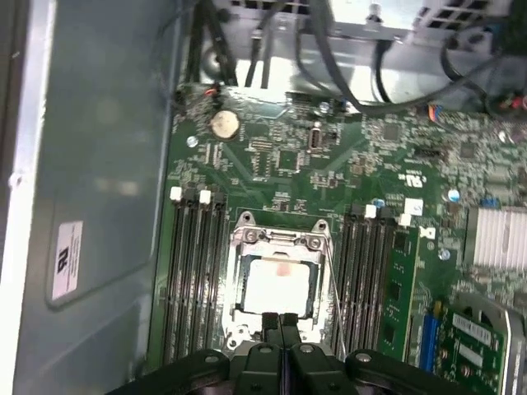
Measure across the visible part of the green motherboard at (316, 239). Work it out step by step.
Actual size ≈ 22.5 cm
Edges: (161, 225), (463, 254)
Apparent size = sqrt((463 - 161)^2 + (254 - 225)^2) = 303 px
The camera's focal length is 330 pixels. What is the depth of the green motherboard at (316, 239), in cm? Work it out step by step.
Distance from the camera = focal length * actual size / apparent size = 330 * 22.5 / 303 = 24.5 cm
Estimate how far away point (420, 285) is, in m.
0.241
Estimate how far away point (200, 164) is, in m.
0.242
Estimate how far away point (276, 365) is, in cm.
10.1
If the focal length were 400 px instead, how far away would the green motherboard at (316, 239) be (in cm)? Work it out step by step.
Distance from the camera = focal length * actual size / apparent size = 400 * 22.5 / 303 = 29.7 cm
